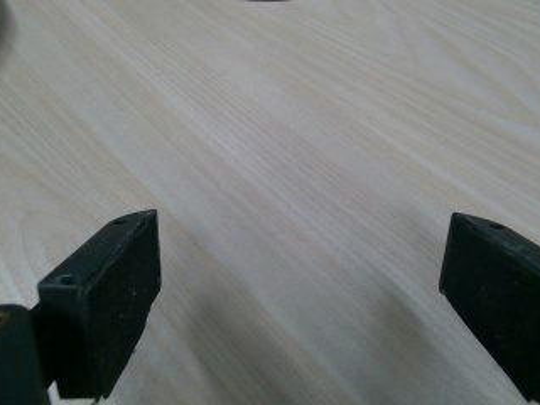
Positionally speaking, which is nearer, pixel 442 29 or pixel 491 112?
pixel 491 112

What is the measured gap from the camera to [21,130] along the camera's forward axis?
14.6 cm

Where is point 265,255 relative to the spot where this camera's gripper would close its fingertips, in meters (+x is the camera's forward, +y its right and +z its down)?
(0.009, -0.008, 0.011)

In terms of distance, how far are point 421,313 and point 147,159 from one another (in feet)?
0.36

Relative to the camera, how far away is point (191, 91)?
0.16 m

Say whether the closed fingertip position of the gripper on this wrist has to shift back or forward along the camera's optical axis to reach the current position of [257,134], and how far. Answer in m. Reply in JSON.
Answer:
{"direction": "forward", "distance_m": 0.033}

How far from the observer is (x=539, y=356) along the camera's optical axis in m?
0.06

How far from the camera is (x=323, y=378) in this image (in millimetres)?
104

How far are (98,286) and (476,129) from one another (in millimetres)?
150

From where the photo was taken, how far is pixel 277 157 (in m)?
0.14

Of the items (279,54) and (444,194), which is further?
(279,54)

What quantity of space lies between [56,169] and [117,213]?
0.03m

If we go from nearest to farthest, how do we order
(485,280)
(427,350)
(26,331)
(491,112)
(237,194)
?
(26,331) < (485,280) < (427,350) < (237,194) < (491,112)

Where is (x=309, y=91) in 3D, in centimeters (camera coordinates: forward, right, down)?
(15.7, 1.7, -4.7)

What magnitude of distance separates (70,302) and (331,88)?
0.13 meters

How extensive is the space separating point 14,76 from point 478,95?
8.02 inches

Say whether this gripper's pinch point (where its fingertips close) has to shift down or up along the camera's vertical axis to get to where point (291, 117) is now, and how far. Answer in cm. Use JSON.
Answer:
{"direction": "up", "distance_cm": 4.1}

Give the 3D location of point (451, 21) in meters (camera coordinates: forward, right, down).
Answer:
(0.182, 0.090, -0.090)

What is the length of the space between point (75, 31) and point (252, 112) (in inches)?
4.00

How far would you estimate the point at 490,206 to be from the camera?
5.22 inches

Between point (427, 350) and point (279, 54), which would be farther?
point (279, 54)

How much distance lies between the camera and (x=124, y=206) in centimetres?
13.0

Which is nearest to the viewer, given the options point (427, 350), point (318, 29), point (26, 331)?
point (26, 331)

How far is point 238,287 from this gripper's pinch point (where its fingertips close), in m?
0.03

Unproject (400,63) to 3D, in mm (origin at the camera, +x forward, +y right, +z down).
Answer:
(167, 59, -63)

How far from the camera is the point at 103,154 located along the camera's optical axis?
140 millimetres

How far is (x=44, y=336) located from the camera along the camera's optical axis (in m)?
0.06
